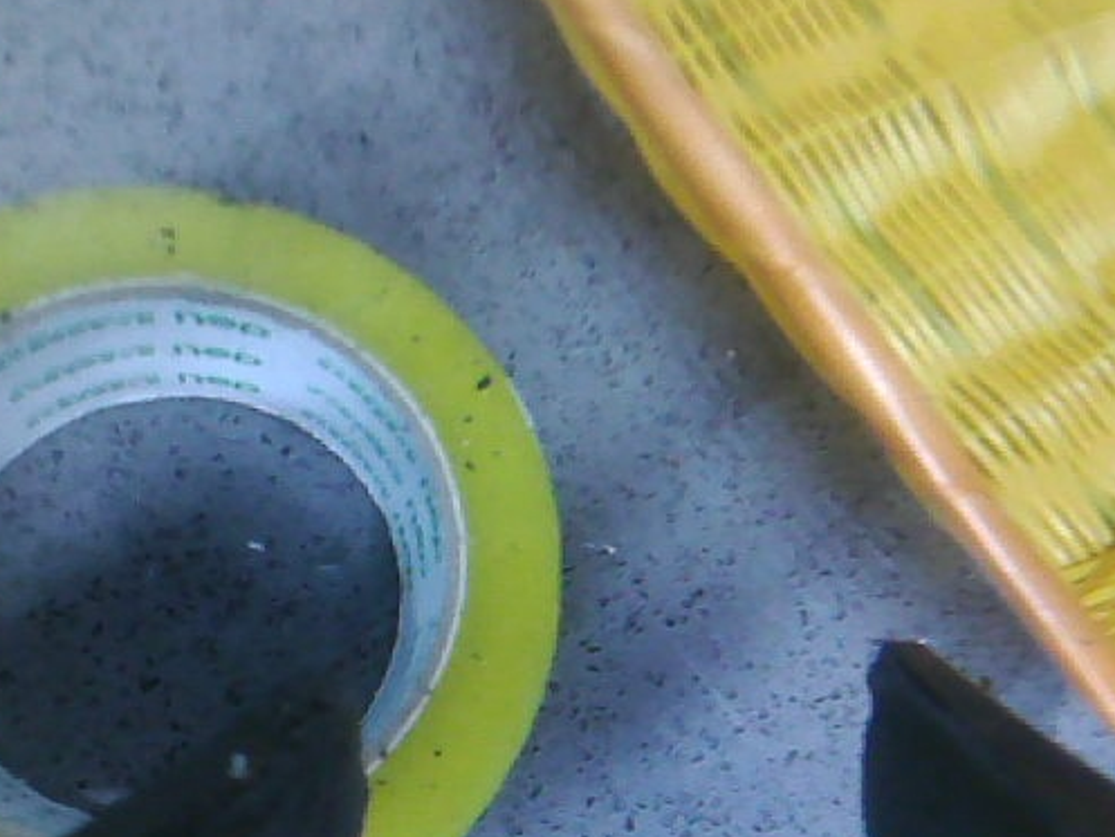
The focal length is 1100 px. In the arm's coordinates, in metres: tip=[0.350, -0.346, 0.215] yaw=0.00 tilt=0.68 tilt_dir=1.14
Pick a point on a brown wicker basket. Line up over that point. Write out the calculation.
Brown wicker basket: at (1033, 218)
Where the gripper would land: (498, 768)
Error right in the image ≈ 0.139 m
Error up in the image ≈ 0.133 m
Image right, in the arm's axes = (cos(yaw), sin(yaw)) = (cos(0.00), sin(0.00)) = (1.000, 0.000)
Image up, in the arm's axes = (-sin(yaw), cos(yaw)) = (0.000, 1.000)
Move = error right * image right + error up * image up = 0.139 * (1.000, 0.000) + 0.133 * (0.000, 1.000) = (0.139, 0.133) m
Target = tip + move = (0.350, -0.346) + (0.139, 0.133) = (0.489, -0.213) m
Length of the move = sqrt(0.139^2 + 0.133^2) = 0.192 m
Lined up before the move (within 0.02 m)? 0.192 >= 0.02, so no
